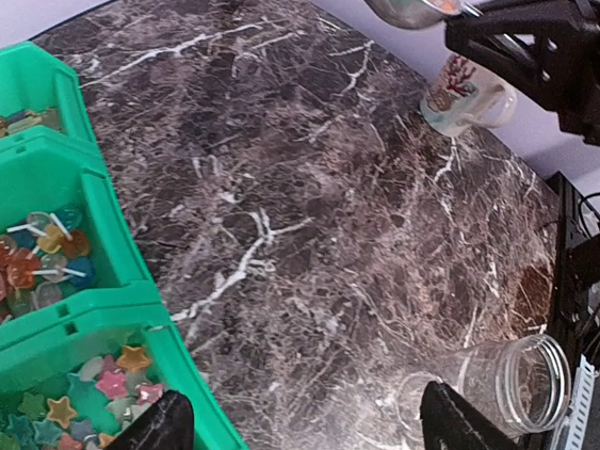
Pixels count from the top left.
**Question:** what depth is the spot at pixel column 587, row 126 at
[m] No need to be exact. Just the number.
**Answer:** 0.15

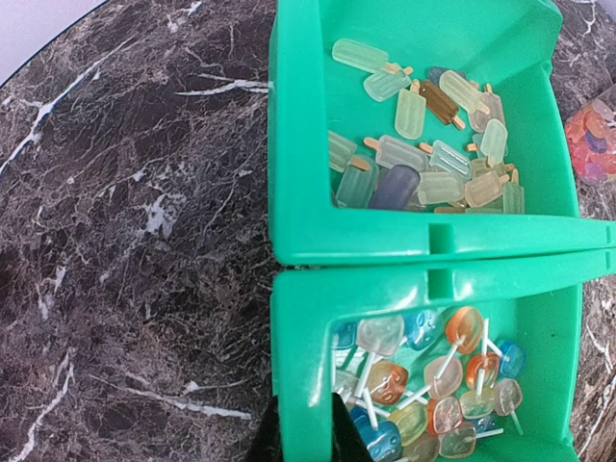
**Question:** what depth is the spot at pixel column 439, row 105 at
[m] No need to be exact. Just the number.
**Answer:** 0.16

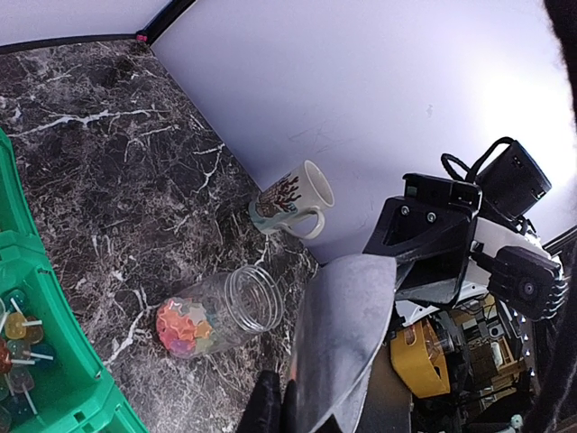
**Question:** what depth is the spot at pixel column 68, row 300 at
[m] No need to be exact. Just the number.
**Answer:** 0.23

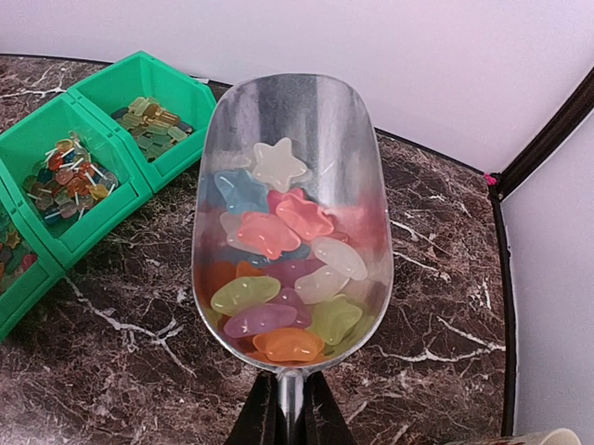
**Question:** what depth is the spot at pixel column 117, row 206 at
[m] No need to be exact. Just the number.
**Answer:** 0.28

